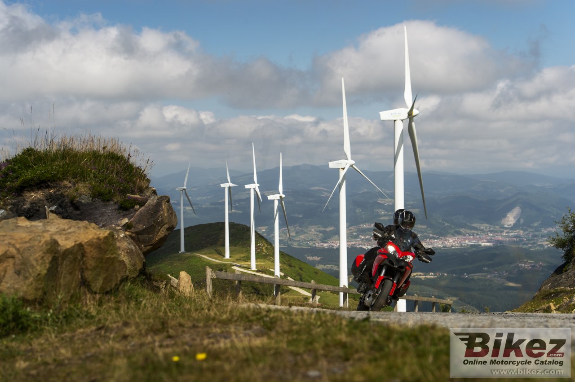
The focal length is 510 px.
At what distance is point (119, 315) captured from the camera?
31.1 feet

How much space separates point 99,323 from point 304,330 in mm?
3962

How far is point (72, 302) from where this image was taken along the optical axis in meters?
10.1

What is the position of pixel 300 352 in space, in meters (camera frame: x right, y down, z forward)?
(0.17, 2.07, 6.51)

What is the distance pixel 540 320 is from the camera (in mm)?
10180

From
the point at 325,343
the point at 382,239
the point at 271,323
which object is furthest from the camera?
the point at 382,239

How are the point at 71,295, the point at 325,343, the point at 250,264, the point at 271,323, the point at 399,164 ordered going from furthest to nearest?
the point at 250,264 → the point at 399,164 → the point at 71,295 → the point at 271,323 → the point at 325,343

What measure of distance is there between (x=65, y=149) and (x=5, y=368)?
14.4 metres

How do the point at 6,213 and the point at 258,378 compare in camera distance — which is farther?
the point at 6,213

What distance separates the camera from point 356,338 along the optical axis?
695cm

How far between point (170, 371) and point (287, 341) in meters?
1.74

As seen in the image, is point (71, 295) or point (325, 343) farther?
point (71, 295)

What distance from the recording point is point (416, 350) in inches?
247

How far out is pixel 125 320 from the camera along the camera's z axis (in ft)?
29.6

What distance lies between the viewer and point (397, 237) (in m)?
13.4

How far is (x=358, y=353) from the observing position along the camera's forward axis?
6.33 meters

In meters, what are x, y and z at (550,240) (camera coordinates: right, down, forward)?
(20.99, 3.95, 40.53)

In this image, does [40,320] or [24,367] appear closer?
[24,367]

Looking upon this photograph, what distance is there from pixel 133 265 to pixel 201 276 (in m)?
41.5

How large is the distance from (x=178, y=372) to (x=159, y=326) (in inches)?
102

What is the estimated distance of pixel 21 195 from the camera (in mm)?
17750

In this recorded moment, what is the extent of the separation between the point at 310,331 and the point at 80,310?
493 centimetres

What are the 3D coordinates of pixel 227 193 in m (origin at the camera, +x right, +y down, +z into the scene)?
(-8.97, 0.40, 75.25)
